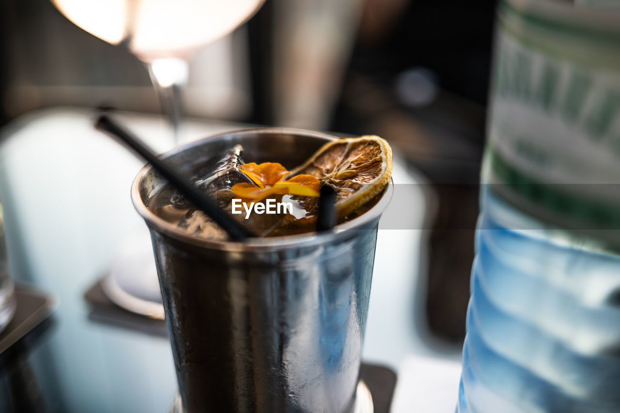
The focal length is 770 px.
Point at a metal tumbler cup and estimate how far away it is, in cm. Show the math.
Position in the image: (263, 297)
Edges: (223, 136), (292, 411)
Apparent span = √((292 - 223)² + (411 - 136)²) = 284 px
Physical span ≈ 10.0 cm
Depth = focal length · physical span / apparent span = 770 · 10.0 / 284 = 27.1 cm
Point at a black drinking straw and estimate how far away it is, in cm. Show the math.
Position in the image: (175, 179)
Edges: (100, 116), (246, 237)
Apparent span = √((246 - 100)² + (237 - 116)²) = 190 px
Physical span ≈ 6.3 cm
Depth = focal length · physical span / apparent span = 770 · 6.3 / 190 = 25.5 cm
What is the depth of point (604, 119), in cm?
22.4
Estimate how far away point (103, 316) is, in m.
0.417
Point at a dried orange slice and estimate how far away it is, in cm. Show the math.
Position in the image: (351, 170)
Edges: (289, 175), (391, 163)
Apparent span = √((391 - 289)² + (175 - 163)²) = 103 px
Physical span ≈ 4.1 cm
Depth = focal length · physical span / apparent span = 770 · 4.1 / 103 = 30.7 cm
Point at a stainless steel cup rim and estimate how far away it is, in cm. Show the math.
Position in the image: (254, 241)
Edges: (131, 200), (382, 211)
Apparent span = √((382 - 131)² + (211 - 200)²) = 251 px
Physical span ≈ 8.2 cm
Depth = focal length · physical span / apparent span = 770 · 8.2 / 251 = 25.2 cm
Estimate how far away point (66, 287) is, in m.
0.444
